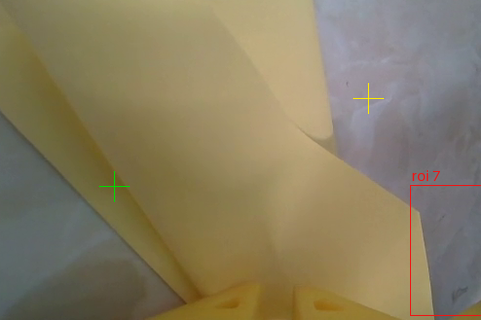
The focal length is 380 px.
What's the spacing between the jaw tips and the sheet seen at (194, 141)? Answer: Right now, the sheet seen at (194, 141) is 1.8 in from the gripper tips.
